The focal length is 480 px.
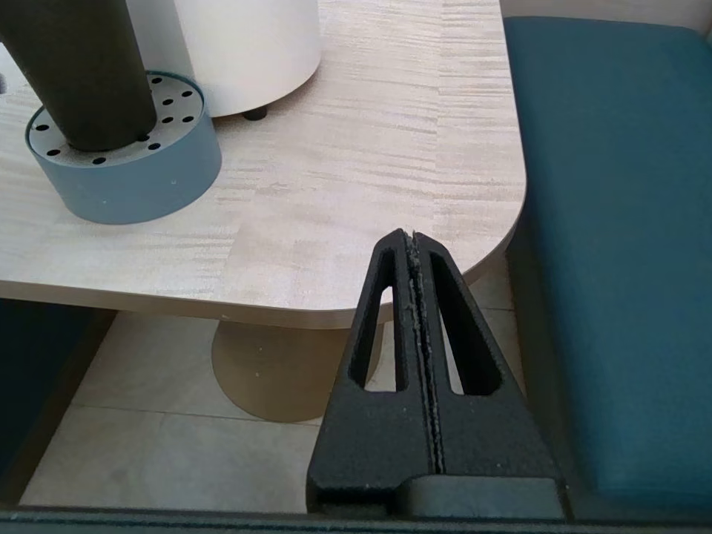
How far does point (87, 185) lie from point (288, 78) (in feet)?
0.60

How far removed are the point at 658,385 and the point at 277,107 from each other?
0.53 meters

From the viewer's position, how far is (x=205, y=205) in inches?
13.77

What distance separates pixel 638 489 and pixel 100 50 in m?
0.62

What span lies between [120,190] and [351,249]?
0.515 feet

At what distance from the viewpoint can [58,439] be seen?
1.05 meters

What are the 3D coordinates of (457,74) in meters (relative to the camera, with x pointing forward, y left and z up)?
(0.462, -0.098, 0.186)

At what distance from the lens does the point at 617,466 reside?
1.695 ft

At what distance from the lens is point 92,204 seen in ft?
1.06

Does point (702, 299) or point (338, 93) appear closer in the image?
point (338, 93)

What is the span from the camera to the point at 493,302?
1108 mm

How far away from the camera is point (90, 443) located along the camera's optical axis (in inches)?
41.17

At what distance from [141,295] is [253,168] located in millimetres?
133

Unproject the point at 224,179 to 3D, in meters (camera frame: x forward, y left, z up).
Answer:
(0.367, 0.100, 0.066)

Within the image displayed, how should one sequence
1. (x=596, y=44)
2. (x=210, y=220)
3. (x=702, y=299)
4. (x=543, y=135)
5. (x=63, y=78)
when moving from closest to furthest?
(x=63, y=78) → (x=210, y=220) → (x=702, y=299) → (x=543, y=135) → (x=596, y=44)

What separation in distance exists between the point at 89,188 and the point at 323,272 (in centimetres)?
16.3

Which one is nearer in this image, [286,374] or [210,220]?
[210,220]

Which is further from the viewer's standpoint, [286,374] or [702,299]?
[286,374]

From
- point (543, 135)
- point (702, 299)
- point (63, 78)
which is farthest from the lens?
point (543, 135)

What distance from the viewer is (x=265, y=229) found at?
332 millimetres

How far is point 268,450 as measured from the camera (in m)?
1.02

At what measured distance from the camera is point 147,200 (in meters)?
0.33

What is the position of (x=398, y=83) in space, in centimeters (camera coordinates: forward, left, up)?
(45.2, -4.0, 17.3)
